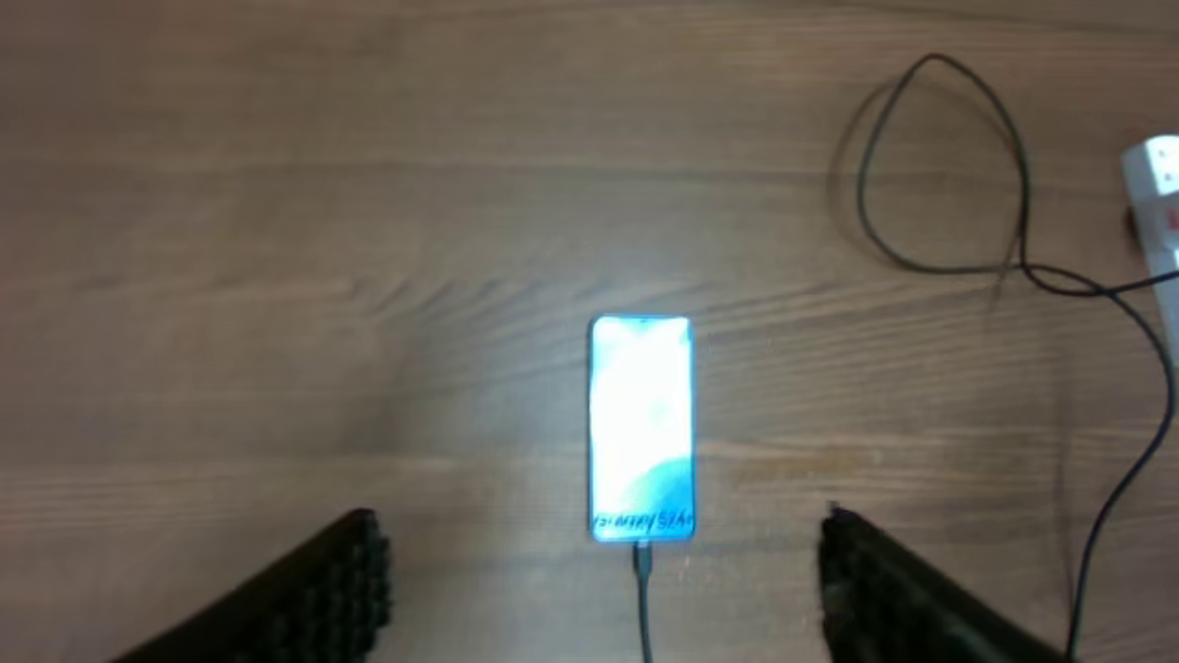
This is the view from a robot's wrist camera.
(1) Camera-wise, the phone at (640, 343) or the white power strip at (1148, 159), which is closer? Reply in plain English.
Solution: Of the two, the phone at (640, 343) and the white power strip at (1148, 159), the one nearest the camera is the phone.
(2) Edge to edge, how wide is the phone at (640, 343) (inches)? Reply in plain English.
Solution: For the phone at (640, 343), the width is 2.9 in.
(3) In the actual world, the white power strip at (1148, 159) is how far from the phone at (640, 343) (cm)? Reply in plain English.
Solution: Taking depth into account, the white power strip at (1148, 159) and the phone at (640, 343) are 50.4 cm apart.
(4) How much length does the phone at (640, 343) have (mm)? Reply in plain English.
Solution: At full length, the phone at (640, 343) measures close to 158 mm.
